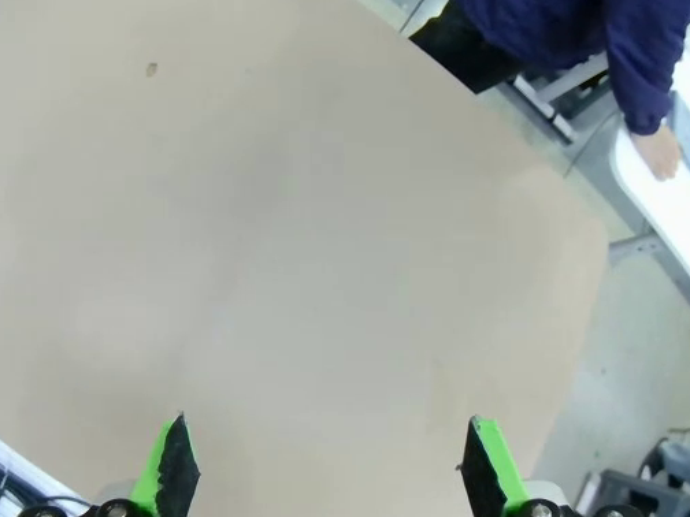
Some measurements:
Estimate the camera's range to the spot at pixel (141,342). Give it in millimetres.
Approximately 390 millimetres.
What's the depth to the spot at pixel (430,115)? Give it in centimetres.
Approximately 56 centimetres.
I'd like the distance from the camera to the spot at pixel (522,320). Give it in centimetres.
Approximately 56 centimetres.
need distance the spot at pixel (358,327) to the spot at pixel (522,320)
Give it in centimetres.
Approximately 21 centimetres.
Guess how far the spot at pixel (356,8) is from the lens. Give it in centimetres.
Approximately 55 centimetres.
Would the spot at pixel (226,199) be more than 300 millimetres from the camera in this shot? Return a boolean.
True
